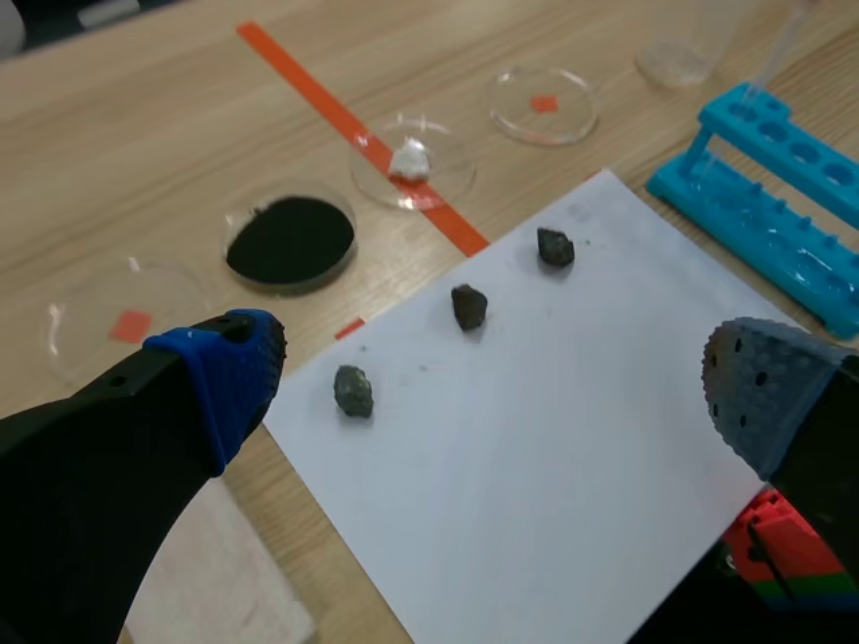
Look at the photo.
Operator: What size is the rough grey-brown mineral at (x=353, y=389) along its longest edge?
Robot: 0.027 m end to end.
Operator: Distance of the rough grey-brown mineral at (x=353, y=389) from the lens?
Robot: Maybe 0.278 m.
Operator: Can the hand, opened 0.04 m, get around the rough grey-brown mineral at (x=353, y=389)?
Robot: Yes.
